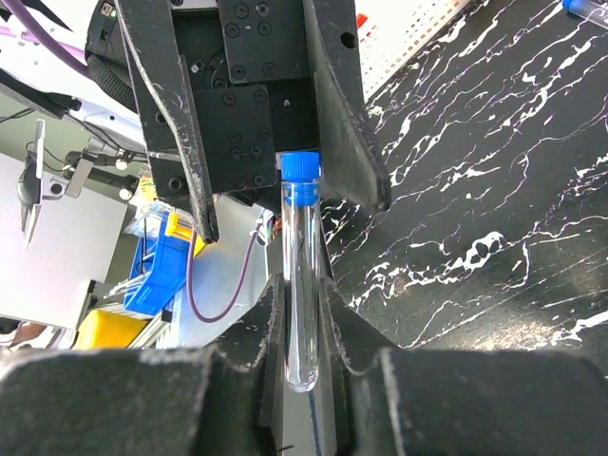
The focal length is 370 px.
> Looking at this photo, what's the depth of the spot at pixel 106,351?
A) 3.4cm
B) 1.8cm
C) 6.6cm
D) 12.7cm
A) 3.4cm
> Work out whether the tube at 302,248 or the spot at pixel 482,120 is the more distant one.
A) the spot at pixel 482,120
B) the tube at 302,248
A) the spot at pixel 482,120
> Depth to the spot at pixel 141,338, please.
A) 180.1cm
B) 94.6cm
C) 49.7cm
B) 94.6cm
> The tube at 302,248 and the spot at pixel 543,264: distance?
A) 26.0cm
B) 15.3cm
A) 26.0cm
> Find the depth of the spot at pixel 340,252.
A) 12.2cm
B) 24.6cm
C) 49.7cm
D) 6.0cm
C) 49.7cm
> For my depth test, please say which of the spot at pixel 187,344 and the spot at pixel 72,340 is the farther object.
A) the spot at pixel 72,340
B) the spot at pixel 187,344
A) the spot at pixel 72,340
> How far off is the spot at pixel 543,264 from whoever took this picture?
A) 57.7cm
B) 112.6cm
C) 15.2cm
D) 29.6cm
D) 29.6cm
